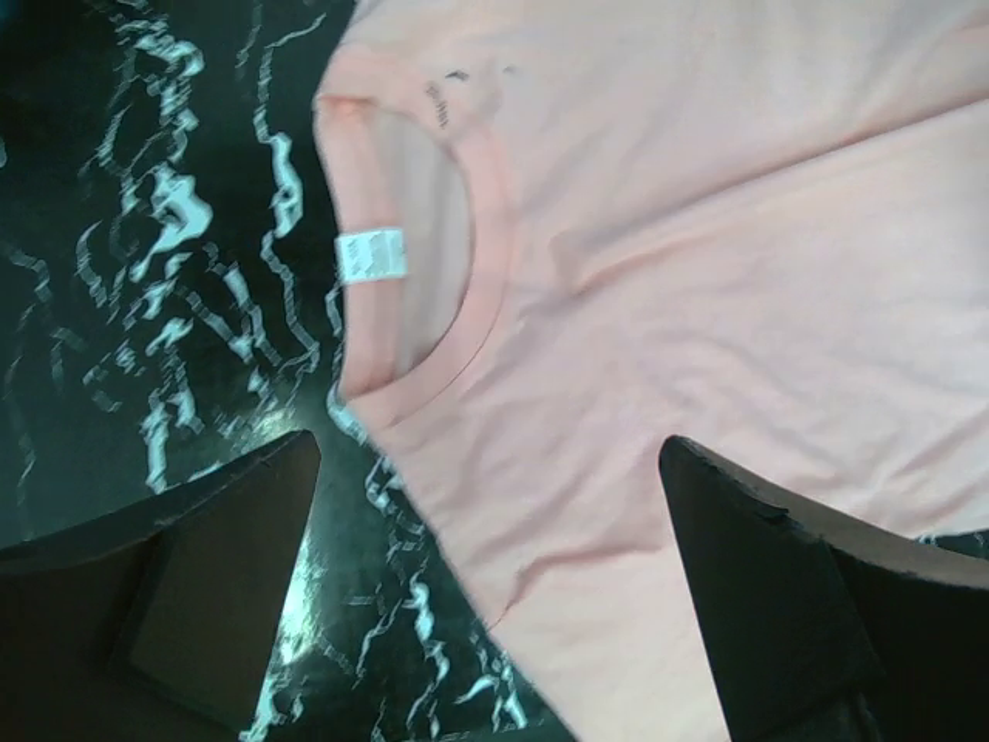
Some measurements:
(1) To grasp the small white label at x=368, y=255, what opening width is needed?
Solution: I'd put it at 3.4 centimeters.
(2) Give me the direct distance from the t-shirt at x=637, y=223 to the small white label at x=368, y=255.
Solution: The distance is about 15.0 centimeters.
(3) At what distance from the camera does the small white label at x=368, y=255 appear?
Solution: Estimated at 31.6 centimeters.
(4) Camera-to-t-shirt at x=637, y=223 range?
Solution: Estimated at 34.0 centimeters.
